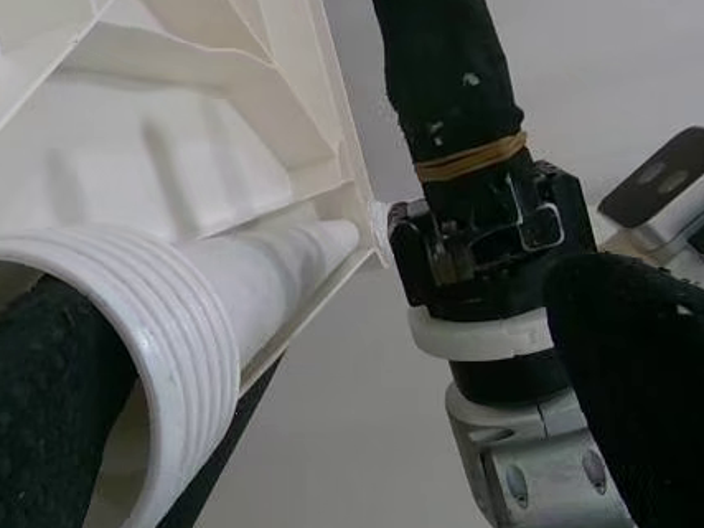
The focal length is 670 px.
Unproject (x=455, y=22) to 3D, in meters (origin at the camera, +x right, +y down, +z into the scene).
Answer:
(0.025, -0.059, 0.162)

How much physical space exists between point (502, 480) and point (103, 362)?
0.594 ft

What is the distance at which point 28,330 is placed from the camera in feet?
0.217

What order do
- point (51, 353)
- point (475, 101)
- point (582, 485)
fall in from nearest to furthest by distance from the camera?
point (51, 353) → point (475, 101) → point (582, 485)

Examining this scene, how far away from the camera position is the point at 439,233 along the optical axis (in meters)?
0.189

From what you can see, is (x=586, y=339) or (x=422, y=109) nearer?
(x=586, y=339)

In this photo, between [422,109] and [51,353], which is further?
[422,109]

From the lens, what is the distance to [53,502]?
65 mm

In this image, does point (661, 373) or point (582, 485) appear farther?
point (582, 485)

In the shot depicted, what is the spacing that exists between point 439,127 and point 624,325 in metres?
0.098

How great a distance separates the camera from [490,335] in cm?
19.7

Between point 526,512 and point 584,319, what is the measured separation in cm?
15.4

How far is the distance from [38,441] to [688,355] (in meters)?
0.066

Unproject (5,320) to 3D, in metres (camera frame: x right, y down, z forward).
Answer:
(-0.036, 0.006, 0.068)

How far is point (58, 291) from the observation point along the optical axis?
2.82 inches

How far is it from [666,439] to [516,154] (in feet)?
0.363

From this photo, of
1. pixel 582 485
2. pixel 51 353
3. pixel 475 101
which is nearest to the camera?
pixel 51 353

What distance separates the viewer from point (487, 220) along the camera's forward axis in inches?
7.11

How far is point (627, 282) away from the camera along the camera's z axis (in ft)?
0.288

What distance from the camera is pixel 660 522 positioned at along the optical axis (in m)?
0.079

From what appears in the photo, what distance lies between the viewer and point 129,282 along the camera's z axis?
76 millimetres

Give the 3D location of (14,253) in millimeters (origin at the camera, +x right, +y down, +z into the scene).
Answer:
(-39, -1, 73)

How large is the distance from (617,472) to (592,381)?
0.038ft
